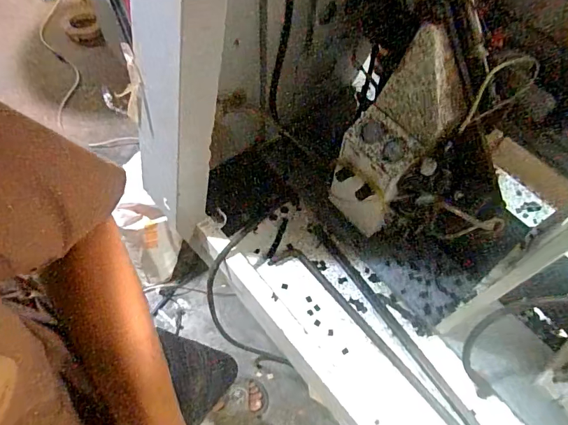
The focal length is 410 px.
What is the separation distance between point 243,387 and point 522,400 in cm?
87.0

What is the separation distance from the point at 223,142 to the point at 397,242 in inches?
21.33

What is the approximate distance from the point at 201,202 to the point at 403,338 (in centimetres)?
58.1

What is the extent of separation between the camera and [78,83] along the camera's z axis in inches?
92.02

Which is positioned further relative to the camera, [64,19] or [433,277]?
[64,19]

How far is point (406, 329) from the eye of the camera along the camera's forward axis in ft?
3.227

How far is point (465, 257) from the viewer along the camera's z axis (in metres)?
1.025

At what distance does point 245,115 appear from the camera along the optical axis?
1.103 meters

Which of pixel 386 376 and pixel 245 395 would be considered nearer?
pixel 386 376

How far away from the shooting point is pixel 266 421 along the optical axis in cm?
141.7

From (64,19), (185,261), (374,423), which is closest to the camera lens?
(374,423)

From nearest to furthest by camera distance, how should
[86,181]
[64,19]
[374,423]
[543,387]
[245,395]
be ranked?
[86,181], [374,423], [543,387], [245,395], [64,19]

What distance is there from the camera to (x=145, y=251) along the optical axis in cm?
147.8

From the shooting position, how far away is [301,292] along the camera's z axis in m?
1.021

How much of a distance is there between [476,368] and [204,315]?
97.5cm

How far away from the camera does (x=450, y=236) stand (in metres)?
1.012

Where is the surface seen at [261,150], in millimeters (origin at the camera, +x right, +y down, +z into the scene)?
(-63, -176, 1163)

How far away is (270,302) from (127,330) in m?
0.549

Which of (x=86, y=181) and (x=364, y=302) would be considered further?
(x=364, y=302)

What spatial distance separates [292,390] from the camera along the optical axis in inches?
57.69

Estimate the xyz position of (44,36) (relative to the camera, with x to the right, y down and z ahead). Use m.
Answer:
(-1.351, -0.992, 2.302)

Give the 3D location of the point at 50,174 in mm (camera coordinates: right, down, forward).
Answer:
(-185, -30, 324)

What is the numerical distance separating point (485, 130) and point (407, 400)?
60.5 centimetres
